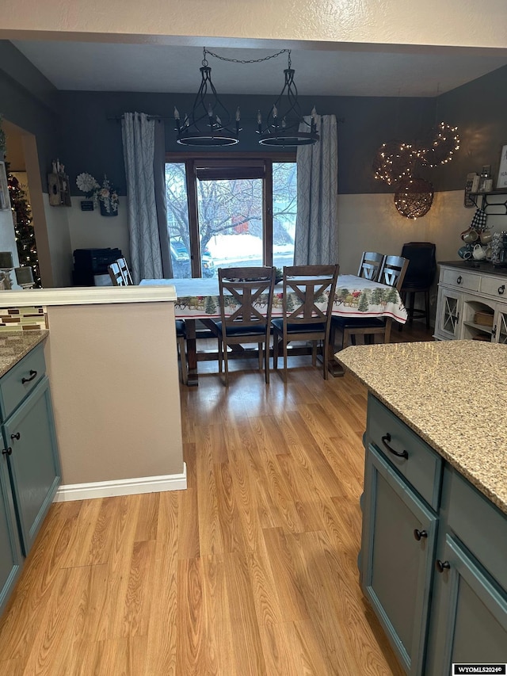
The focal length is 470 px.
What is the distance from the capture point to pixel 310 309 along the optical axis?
3.80 metres

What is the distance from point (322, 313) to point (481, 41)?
80.2 inches

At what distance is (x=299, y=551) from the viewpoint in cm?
202

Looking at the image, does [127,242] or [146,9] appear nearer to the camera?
[146,9]

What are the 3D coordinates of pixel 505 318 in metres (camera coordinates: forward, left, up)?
(3.93, -2.11, 0.16)

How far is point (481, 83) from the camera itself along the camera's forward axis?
16.1 ft

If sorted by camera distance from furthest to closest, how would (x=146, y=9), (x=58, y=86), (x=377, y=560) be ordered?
1. (x=58, y=86)
2. (x=146, y=9)
3. (x=377, y=560)

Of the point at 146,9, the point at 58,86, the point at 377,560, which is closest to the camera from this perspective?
the point at 377,560

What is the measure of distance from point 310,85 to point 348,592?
5106 millimetres

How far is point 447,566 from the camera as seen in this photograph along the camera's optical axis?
1069mm

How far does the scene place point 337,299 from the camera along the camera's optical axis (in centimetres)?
396

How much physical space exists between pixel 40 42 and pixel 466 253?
434 cm

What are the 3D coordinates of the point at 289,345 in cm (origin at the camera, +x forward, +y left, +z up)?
(511, -39, -9)

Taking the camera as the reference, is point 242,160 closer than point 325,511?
No

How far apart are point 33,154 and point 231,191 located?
2208mm

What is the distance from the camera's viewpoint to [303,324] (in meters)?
3.97

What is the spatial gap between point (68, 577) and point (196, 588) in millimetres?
522

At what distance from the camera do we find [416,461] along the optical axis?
1190mm

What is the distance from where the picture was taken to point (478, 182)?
4895 millimetres

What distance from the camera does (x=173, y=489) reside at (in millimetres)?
2484

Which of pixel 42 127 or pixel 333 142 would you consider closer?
pixel 42 127

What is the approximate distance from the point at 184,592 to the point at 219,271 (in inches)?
90.8

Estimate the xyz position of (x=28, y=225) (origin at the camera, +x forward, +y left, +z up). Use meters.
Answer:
(5.08, 2.43, 1.21)
